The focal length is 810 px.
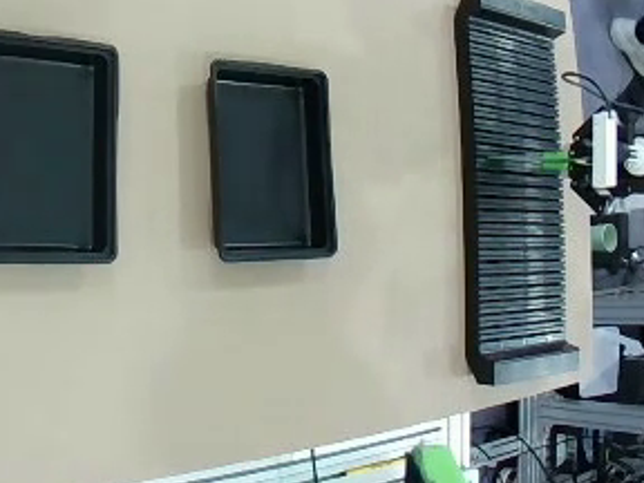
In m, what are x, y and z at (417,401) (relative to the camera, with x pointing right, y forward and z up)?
(0.112, 0.919, -0.183)

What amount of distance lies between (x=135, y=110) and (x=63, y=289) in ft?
0.574

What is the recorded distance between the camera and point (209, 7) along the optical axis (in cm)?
76.1

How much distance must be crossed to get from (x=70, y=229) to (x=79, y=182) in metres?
0.042

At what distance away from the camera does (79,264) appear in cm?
64.8

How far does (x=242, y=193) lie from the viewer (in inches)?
30.53

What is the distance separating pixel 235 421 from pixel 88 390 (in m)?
0.158

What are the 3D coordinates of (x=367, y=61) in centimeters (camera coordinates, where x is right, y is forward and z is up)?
(5.4, 88.4, 19.9)

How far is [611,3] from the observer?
2998 millimetres

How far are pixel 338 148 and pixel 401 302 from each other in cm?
18.8

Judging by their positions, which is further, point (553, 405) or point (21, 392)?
point (553, 405)

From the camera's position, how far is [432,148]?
3.094ft

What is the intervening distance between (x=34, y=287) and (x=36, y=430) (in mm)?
124

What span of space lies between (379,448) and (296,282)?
1.148ft

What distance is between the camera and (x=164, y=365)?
2.373ft

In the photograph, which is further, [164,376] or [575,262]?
[575,262]

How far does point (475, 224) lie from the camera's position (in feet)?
3.139

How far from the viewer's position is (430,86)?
37.23 inches

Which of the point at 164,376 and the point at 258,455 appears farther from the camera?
the point at 258,455

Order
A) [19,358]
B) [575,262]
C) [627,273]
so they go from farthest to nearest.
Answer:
1. [627,273]
2. [575,262]
3. [19,358]

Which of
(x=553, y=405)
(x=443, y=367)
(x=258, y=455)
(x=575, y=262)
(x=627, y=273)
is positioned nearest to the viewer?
(x=258, y=455)

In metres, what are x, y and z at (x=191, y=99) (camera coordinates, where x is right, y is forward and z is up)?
(-0.121, 0.745, 0.134)

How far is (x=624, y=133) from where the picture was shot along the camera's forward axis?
0.818 metres
